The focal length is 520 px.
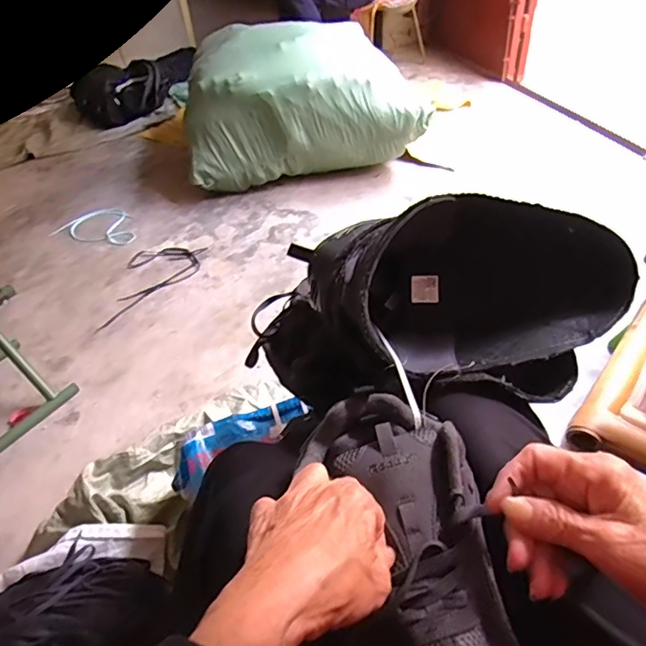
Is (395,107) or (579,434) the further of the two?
(395,107)

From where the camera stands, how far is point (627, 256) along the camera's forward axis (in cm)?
45.4

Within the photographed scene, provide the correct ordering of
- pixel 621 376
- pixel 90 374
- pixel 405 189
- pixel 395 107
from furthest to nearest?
pixel 405 189 → pixel 395 107 → pixel 90 374 → pixel 621 376

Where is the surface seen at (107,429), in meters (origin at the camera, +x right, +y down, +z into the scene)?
(-0.442, 0.219, 1.055)

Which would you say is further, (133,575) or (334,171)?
(334,171)

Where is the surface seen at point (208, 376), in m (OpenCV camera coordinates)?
(-0.253, 0.117, 1.140)

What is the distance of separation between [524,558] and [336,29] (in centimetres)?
177.9

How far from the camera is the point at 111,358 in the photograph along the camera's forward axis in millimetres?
1213

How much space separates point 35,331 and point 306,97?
0.974m

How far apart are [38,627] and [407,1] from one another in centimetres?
252.0

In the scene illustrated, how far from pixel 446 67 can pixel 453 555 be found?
272.4 cm

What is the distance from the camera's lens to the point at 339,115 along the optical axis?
1535 millimetres

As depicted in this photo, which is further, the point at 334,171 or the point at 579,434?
the point at 334,171

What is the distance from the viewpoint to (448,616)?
30.3 centimetres

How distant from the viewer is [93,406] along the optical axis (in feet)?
3.635

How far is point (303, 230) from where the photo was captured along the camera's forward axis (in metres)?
1.526

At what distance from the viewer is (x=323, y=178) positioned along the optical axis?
5.748ft

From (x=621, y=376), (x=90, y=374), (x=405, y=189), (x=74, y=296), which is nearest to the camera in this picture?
(x=621, y=376)

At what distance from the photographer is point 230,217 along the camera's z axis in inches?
63.77

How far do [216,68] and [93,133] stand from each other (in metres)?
0.931

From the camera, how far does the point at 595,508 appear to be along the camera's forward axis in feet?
0.974

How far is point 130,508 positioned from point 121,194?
127.0cm

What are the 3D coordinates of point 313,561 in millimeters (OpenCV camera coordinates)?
(-4, 106, 230)
